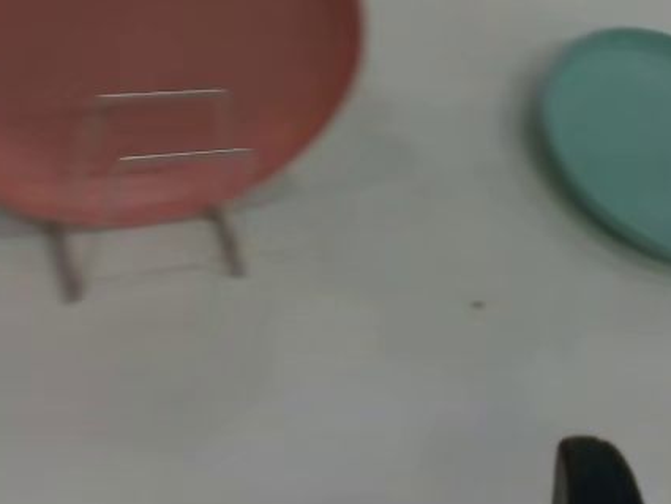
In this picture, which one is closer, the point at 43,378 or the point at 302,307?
the point at 43,378

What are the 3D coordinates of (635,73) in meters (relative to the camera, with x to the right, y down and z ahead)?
(0.217, -0.129, 0.696)

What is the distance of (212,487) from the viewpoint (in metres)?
0.444

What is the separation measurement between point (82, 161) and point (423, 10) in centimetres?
29.9

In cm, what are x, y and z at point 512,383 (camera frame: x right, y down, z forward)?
(9.6, 7.1, 51.8)

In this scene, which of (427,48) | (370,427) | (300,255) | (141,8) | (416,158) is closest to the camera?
(141,8)

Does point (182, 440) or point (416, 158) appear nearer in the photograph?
point (182, 440)

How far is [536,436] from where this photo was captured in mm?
502

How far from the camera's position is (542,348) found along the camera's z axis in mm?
538

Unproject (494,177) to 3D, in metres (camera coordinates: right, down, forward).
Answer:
(0.101, -0.047, 0.608)

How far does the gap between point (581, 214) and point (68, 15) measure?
0.334 metres

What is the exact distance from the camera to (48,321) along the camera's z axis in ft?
1.549

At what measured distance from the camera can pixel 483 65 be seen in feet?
2.202

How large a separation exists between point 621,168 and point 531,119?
68 millimetres

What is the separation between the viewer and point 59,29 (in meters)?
0.426

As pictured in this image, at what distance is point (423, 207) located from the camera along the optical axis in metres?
0.579

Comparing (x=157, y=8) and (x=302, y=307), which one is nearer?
(x=157, y=8)

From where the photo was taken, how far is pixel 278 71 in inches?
19.09

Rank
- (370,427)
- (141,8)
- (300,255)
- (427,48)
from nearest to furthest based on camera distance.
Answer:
(141,8) → (370,427) → (300,255) → (427,48)

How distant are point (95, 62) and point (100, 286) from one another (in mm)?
111

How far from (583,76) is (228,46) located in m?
0.311

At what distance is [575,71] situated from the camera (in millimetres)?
677

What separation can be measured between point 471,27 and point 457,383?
0.964 feet
